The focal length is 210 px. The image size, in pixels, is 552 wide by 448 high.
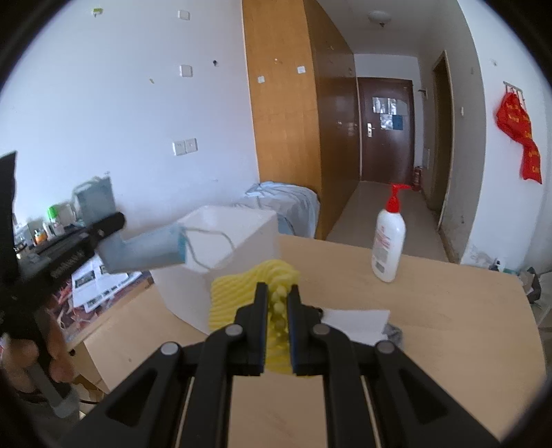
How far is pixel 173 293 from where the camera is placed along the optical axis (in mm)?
302

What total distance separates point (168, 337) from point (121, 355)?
0.367 ft

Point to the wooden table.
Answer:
(449,327)

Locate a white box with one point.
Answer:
(242, 234)

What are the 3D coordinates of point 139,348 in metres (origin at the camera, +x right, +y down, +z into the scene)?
(-0.252, 0.210, 0.285)

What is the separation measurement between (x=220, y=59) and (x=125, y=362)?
1.79 metres

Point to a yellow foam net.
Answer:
(242, 292)

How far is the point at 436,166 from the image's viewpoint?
2.08m

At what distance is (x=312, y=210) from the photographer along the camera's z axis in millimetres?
1630

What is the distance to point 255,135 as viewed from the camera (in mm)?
1705

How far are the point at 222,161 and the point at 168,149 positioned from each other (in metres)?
0.47

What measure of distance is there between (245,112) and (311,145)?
62.2 cm

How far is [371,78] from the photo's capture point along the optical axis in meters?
2.71

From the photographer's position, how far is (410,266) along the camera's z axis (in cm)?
42.0

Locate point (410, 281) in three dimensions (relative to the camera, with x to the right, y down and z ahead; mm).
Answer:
(288, 101, 380)

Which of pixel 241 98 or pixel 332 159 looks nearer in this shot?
pixel 241 98

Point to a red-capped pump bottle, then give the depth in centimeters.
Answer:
(387, 241), 35.5 centimeters

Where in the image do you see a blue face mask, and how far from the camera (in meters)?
(145, 251), 0.169 meters

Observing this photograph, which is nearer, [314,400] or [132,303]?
[314,400]

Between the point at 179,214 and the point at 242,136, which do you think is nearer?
the point at 179,214

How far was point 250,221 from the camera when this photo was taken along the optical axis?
370 millimetres

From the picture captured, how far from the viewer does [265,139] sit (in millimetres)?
1685
